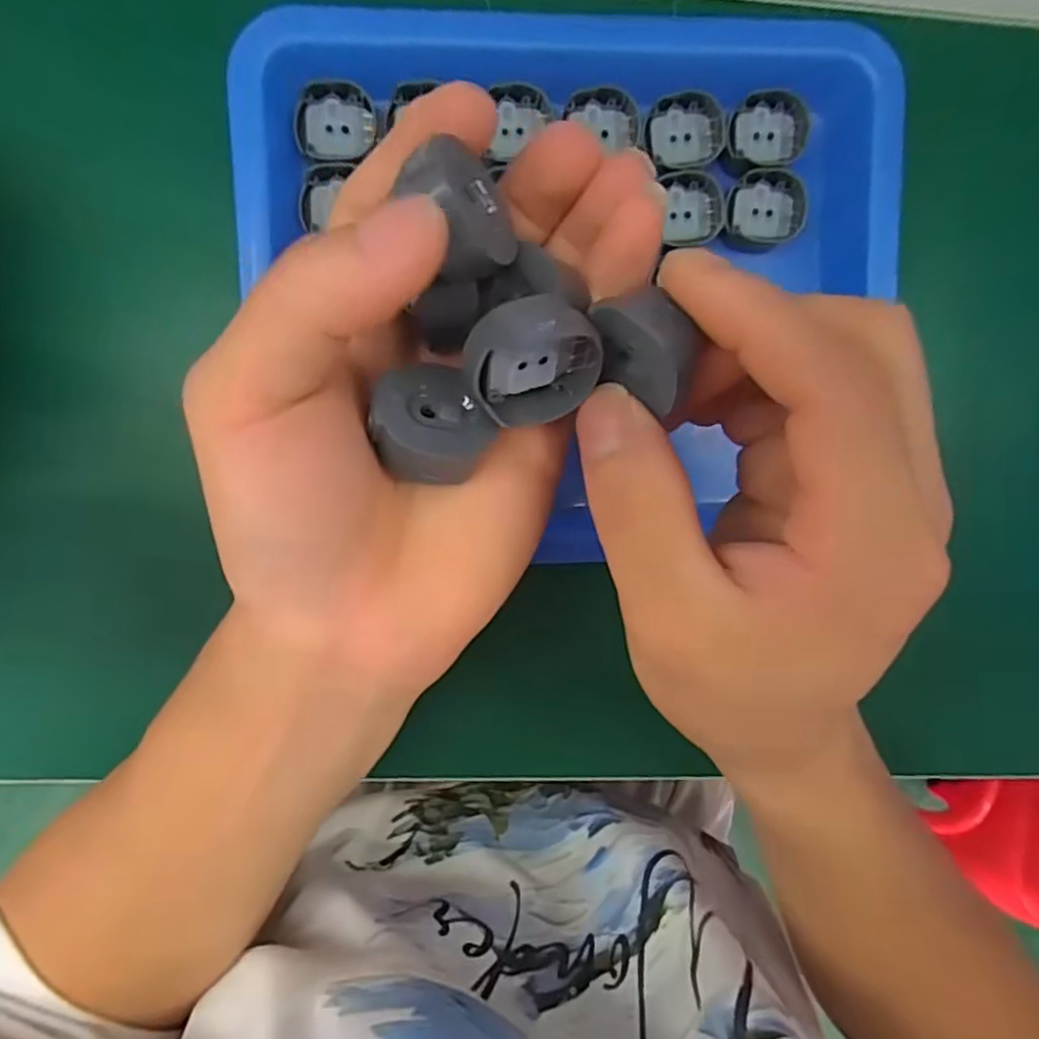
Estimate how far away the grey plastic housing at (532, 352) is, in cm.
14.9
